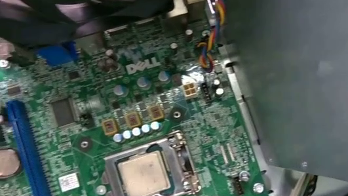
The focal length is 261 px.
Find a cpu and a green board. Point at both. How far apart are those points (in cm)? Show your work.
Cpu: at (141, 175), depth ~ 19.7 cm
Green board: at (79, 130), depth ~ 20.1 cm
Gap in the image plane ~ 6.0 cm
Depth gap = 20.1 - 19.7 = 0.4 cm
Total distance = sqrt(gap in the image plane**2 + depth gap**2) = sqrt(6.0**2 + 0.4**2) = 6.0 cm
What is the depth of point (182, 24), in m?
0.204
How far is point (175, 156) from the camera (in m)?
0.203
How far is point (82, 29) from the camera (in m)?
0.157
